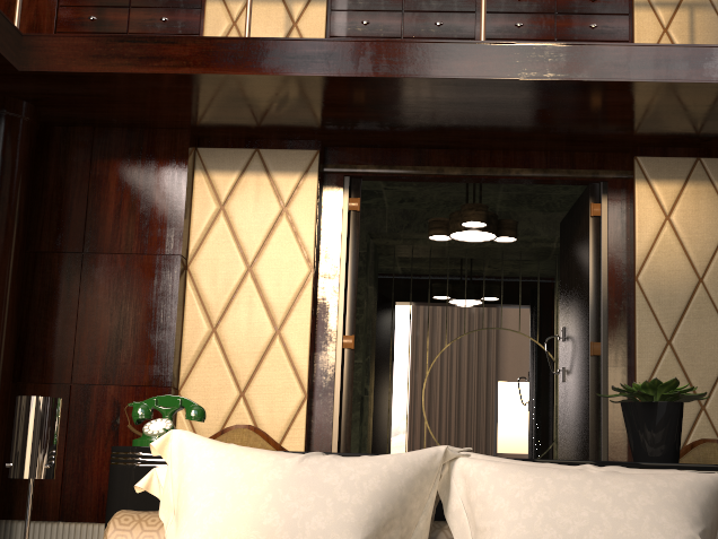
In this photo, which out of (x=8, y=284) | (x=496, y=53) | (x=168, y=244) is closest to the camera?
(x=496, y=53)

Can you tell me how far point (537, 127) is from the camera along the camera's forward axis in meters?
4.54

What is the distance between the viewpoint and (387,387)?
6473mm

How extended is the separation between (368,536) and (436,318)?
5001 millimetres

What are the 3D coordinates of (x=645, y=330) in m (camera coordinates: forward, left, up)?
(4.51, -1.31, -0.28)

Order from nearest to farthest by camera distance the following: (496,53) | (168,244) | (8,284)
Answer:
1. (496,53)
2. (8,284)
3. (168,244)

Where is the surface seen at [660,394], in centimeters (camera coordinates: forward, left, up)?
(234, -72, -30)

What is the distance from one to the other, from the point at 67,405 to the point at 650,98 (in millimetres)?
2887

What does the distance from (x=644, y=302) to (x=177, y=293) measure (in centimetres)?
214

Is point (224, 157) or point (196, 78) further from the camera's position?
point (224, 157)

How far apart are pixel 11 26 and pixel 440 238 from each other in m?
2.57

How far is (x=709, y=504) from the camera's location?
63.4 inches

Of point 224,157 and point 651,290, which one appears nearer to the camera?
point 651,290

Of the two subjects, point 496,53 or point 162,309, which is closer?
point 496,53

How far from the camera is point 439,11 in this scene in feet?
16.4

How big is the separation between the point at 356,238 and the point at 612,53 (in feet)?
5.04

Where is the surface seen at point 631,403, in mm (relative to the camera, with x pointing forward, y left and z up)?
(2372, -657, -323)

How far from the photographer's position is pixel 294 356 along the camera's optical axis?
15.2 feet

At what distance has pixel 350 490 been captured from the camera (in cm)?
161

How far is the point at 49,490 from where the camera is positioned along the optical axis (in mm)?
4494

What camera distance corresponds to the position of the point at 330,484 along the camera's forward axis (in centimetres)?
162

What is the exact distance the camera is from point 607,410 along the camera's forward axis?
4591 millimetres

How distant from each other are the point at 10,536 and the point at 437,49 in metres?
2.82
